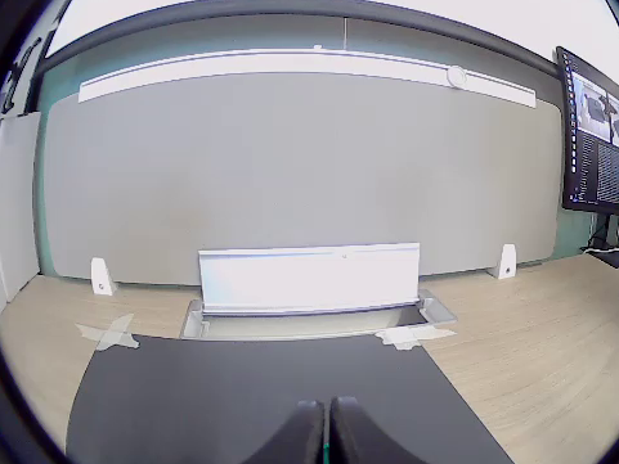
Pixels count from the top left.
d(the point at <497, 117>, the point at <439, 207>) (inches): 6.9
measured depth of the point at <497, 117> (inches): 18.5
the point at <474, 112> z-depth (inches): 18.3
measured depth of the point at <368, 85> (inches): 17.4
the point at <439, 207> depth (inches): 19.9
Distance (the point at <201, 329>, the point at <474, 112>) (inches): 19.2
